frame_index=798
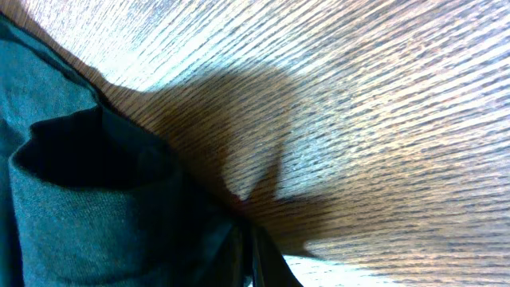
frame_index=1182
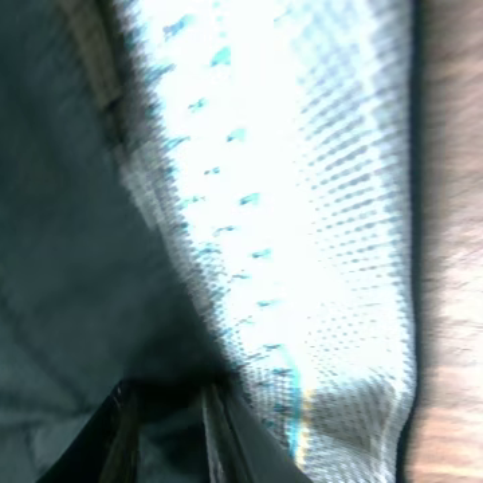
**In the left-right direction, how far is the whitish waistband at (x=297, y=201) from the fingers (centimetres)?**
right 2.2

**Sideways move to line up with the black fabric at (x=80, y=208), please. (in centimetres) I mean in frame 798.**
left 4.7

